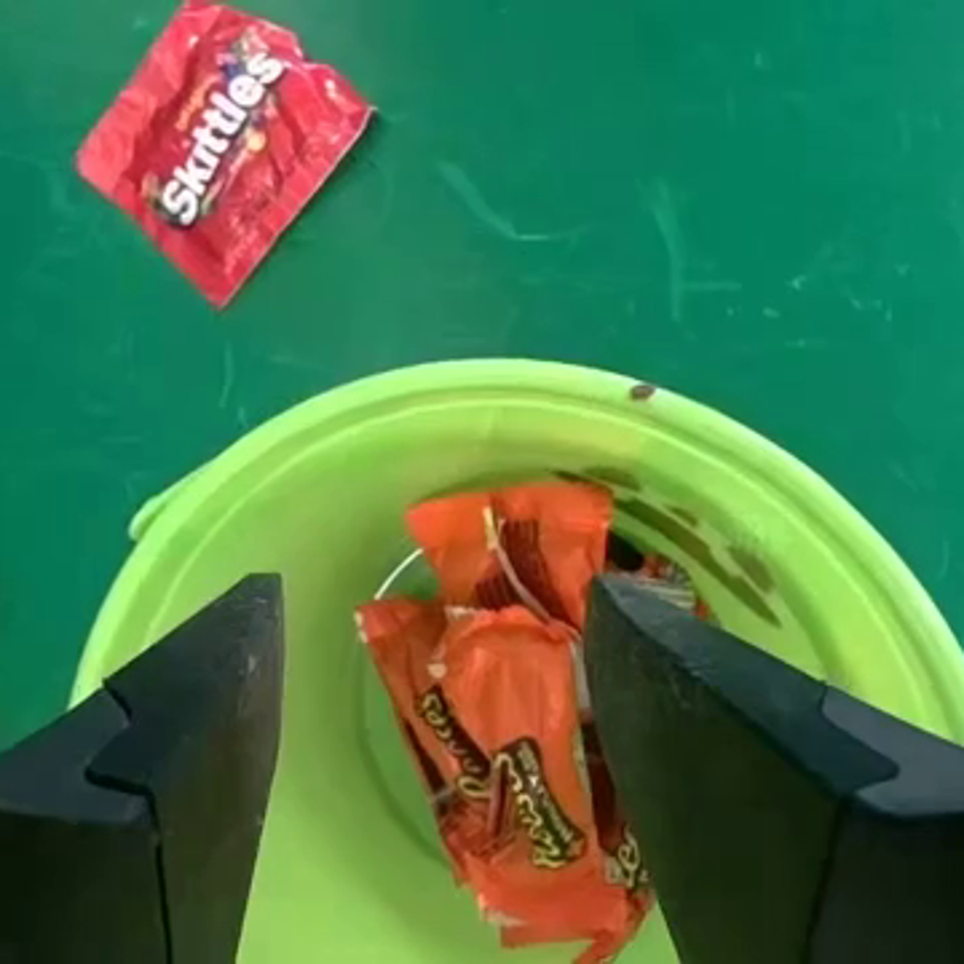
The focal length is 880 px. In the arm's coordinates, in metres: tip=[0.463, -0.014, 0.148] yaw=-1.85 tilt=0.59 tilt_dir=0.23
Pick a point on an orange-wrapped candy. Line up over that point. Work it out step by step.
Orange-wrapped candy: at (510, 724)
Going straight down, the gripper lands at: (546, 619)
Error right in the picture ≈ -0.008 m
Error up in the picture ≈ -0.023 m
Picture right, in the arm's axes = (cos(yaw), sin(yaw)) = (cos(-1.85), sin(-1.85)) = (-0.276, -0.961)
Picture up, in the arm's axes = (-sin(yaw), cos(yaw)) = (0.961, -0.276)
Move = error right × picture right + error up × picture up = -0.008 × (-0.276, -0.961) + (-0.023) × (0.961, -0.276) = (-0.020, 0.014) m
Goal = tip + move = (0.463, -0.014) + (-0.020, 0.014) = (0.443, 0.000) m
Distance to move = √((-0.020)² + 0.014²) = 0.024 m
Lined up before moving (within 0.02 m)? 0.024 ≥ 0.02, so no
